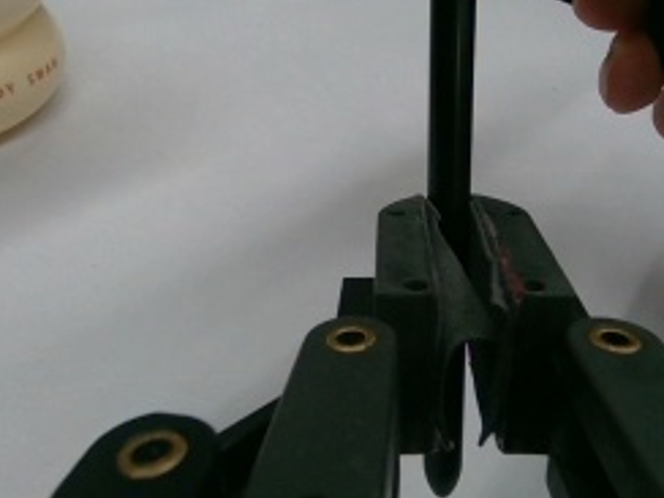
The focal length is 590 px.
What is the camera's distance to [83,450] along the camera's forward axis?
0.139 m

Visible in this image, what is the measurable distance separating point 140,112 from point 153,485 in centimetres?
20.5

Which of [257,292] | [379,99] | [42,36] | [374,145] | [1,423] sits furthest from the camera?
[379,99]

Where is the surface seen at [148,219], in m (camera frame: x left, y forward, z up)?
(0.058, 0.196, 0.010)

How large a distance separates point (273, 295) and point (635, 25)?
12.2 centimetres

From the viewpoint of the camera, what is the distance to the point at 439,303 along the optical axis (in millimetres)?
81

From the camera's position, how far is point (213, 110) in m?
0.247

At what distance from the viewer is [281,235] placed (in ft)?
0.651

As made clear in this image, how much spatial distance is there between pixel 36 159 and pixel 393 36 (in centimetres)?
20.1

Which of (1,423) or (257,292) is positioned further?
(257,292)

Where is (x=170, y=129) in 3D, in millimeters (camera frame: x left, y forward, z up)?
(62, 233, 46)

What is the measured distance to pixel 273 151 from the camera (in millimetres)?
231

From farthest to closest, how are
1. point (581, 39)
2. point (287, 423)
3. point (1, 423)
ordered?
point (581, 39) → point (1, 423) → point (287, 423)

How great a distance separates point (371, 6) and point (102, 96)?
0.605 feet

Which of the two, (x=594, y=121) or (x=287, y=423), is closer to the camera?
(x=287, y=423)

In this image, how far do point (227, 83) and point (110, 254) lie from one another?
0.113 metres

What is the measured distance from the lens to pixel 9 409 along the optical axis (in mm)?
144

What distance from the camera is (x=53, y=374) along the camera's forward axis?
5.98 inches

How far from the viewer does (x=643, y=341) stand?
69 millimetres

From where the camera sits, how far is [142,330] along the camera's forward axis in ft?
0.540

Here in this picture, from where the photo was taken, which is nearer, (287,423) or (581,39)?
(287,423)

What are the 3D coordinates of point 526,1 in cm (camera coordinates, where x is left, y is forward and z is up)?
(-14.0, 40.6, 17.9)

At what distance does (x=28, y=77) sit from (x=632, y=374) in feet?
0.679
